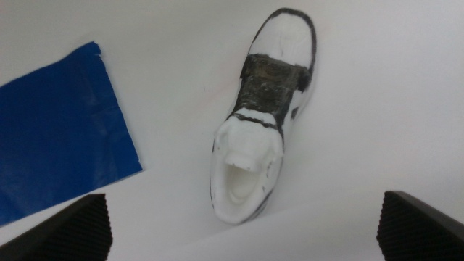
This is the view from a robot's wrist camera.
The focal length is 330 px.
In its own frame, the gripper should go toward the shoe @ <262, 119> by fourteen millimetres to the right and six millimetres up.
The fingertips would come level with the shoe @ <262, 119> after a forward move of one hundred one millimetres.
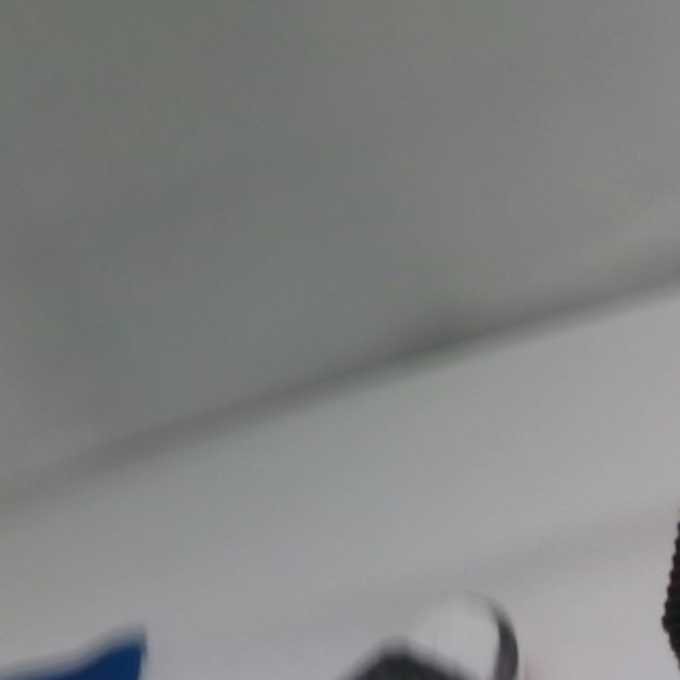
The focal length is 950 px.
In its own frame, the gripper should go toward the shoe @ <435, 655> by sixty-three millimetres to the right and one hundred sixty-seven millimetres down.
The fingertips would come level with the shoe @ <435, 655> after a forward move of one hundred eighty-six millimetres.
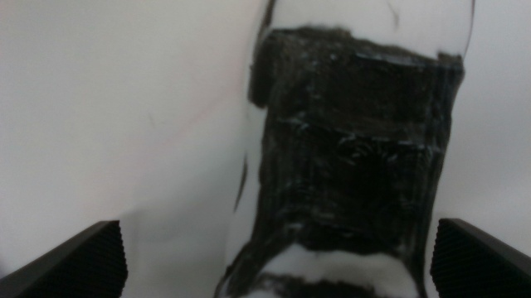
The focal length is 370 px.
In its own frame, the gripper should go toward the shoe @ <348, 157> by fourteen millimetres to the right and thirty-nine millimetres up.
